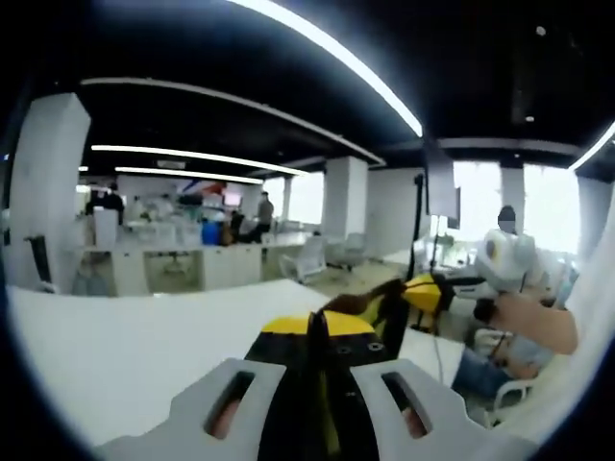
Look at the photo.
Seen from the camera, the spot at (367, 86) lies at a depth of 2.28 metres.
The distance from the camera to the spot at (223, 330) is 0.68 metres.
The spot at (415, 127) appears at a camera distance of 2.43 metres.
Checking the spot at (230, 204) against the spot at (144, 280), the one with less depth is the spot at (144, 280).
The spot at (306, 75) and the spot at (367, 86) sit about 0.86 metres from each other.
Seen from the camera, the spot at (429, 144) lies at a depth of 0.72 metres.
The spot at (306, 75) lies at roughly 2.11 metres from the camera.
